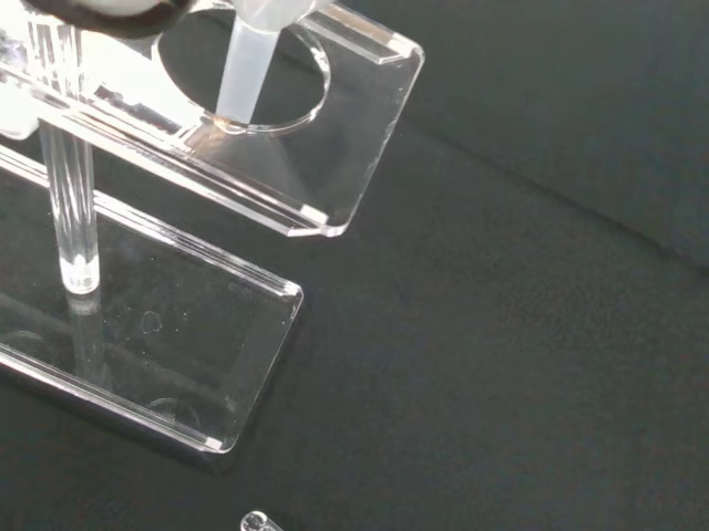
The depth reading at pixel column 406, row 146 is 44 centimeters.
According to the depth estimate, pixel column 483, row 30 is 52 centimeters from the camera.
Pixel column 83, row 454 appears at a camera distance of 30 centimeters.
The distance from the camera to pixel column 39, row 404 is 30 centimeters.
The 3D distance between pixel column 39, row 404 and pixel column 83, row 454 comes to 3 centimeters.
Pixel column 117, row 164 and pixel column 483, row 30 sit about 30 centimeters from each other.
